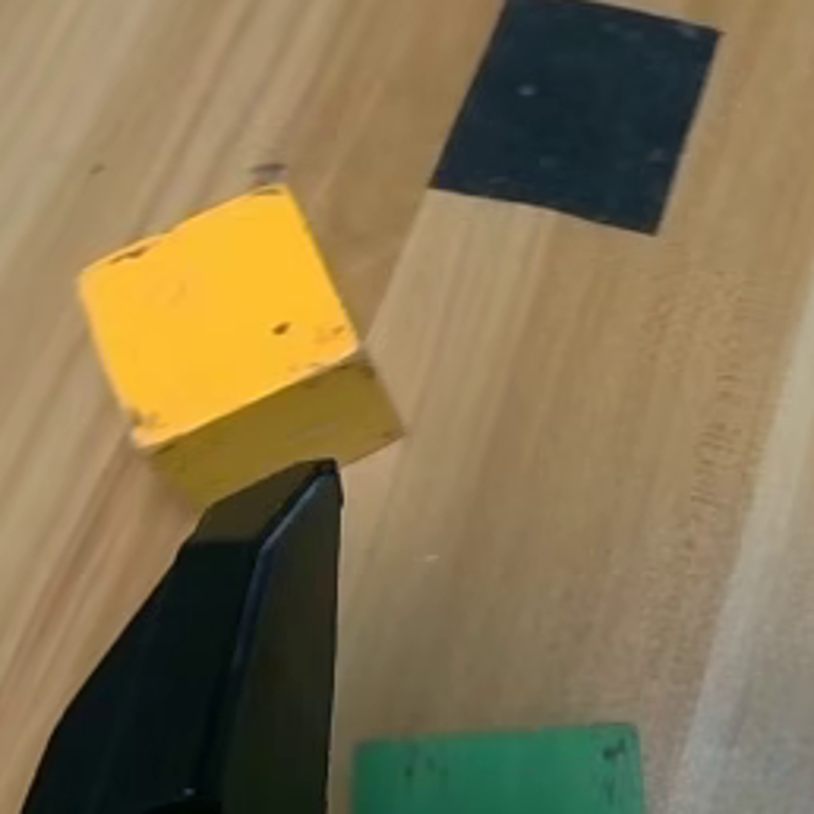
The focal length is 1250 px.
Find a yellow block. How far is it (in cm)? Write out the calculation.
Position in the image: (235, 361)
Opposite edges: (125, 407), (343, 306)
Apparent size = sqrt((343 - 125)^2 + (407 - 306)^2) = 240 px
Actual size ≈ 3.9 cm
Distance = focal length * actual size / apparent size = 1250 * 3.9 / 240 = 20.3 cm
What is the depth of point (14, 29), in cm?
28.8
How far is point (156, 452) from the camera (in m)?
0.201
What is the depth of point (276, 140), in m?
0.269
